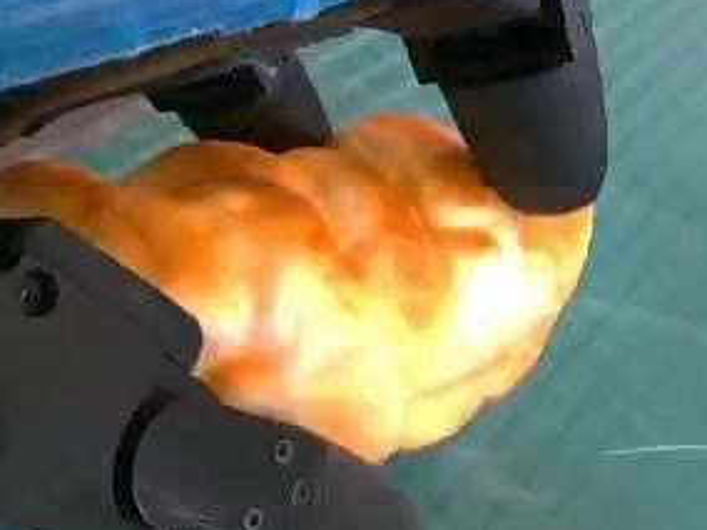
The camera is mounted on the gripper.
How far is the spot at pixel [643, 75] from me, looking through this camera? A rough figure will do. Spell it out.
=> thirteen inches
Quick one: the spot at pixel [421, 262] or the spot at pixel [705, 165], which is farther out from the camera?
=> the spot at pixel [705, 165]
What depth would a depth sensor at the camera report for the spot at pixel [643, 190]? A rough figure will do. Spell it out.
=> eleven inches
am i right that the spot at pixel [655, 302] is further from camera than the spot at pixel [190, 11]
Reply YES or NO.
=> YES
Tell me the distance between the spot at pixel [643, 75] and the spot at pixel [700, 197]. A rough figure will do. Spell it out.
=> two inches
The spot at pixel [655, 302] from the spot at pixel [190, 11], distance? A rough figure will do. Spell it out.
=> nine inches
What is the distance between the camera and the spot at pixel [700, 197]? A rough figure will do. Spell it out.
=> twelve inches
